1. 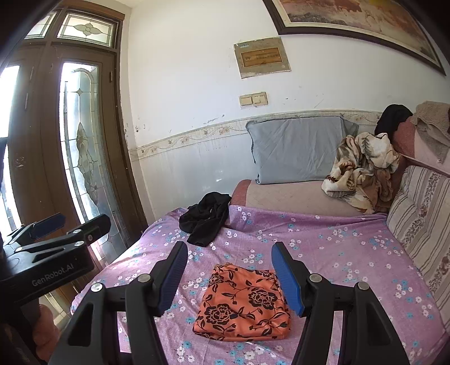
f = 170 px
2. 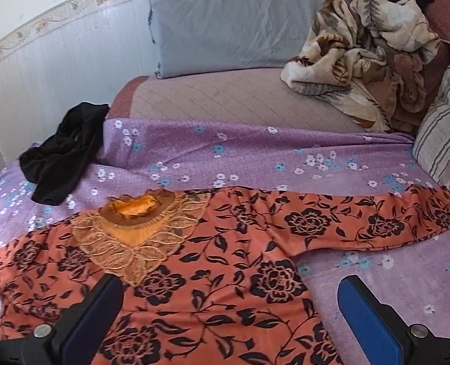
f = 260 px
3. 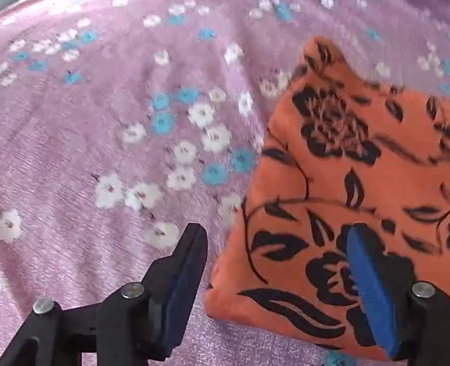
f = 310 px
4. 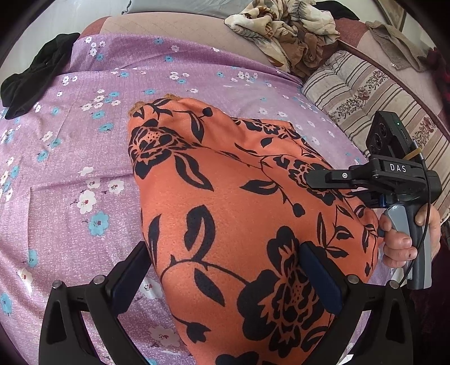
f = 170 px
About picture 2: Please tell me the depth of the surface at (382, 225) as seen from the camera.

14.8 in, roughly.

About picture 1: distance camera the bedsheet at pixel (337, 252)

21.9 in, roughly.

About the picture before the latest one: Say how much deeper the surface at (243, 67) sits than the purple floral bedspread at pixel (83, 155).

Depth difference is 2.4 in.

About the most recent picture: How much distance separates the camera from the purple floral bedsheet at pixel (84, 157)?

6.1 in from the camera.

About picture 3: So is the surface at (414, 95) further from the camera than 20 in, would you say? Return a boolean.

false

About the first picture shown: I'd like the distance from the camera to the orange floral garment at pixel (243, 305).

It's roughly 15.2 in from the lens.

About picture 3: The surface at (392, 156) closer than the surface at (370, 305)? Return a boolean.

false

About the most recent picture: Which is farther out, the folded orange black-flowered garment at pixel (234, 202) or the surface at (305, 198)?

I think the surface at (305, 198).

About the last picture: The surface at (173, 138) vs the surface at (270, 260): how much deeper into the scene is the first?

Estimated 1.8 in.

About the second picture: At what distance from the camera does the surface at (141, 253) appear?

Estimated at 15.1 in.

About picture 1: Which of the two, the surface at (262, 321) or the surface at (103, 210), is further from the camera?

The more distant is the surface at (103, 210).

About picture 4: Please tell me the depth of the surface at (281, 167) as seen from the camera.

I'd estimate 6.6 in.

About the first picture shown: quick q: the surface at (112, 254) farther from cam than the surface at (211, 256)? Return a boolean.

true

